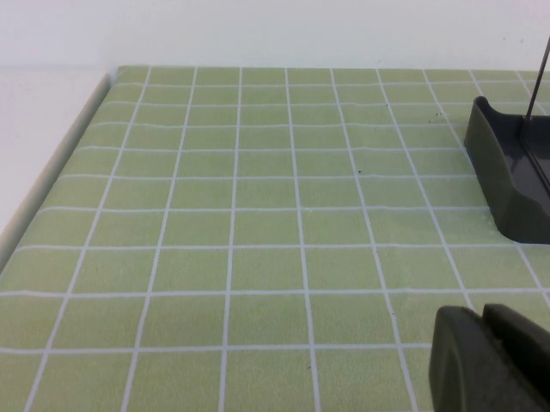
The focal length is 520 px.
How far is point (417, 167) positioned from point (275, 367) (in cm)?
21.3

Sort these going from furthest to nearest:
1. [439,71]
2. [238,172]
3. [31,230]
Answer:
[439,71] > [238,172] > [31,230]

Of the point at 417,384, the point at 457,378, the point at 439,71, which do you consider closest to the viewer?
the point at 457,378

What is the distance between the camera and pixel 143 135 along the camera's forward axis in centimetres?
43.8

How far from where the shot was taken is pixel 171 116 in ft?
1.52

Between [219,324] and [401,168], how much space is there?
0.20 metres

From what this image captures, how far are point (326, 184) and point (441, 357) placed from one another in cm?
28.9

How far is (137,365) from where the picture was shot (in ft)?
0.88

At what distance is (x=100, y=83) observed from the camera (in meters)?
0.51

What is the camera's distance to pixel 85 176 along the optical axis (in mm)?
392

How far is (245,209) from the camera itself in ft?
1.20

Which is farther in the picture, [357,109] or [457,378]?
[357,109]

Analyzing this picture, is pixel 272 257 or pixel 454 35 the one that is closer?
pixel 272 257

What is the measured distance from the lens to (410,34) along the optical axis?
51.9 cm

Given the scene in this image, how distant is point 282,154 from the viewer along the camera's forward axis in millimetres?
420

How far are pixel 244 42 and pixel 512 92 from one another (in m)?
0.27

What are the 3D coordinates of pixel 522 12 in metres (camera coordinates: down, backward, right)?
(-0.194, -0.505, 0.243)

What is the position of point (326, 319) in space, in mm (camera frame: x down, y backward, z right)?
(60, -292, 31)

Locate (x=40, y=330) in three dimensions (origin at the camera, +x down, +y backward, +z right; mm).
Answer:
(64, -284, -125)

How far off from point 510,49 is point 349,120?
0.20 meters

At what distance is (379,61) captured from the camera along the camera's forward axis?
21.14 inches

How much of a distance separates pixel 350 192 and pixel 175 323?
16.4cm

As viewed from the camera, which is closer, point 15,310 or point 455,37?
point 15,310
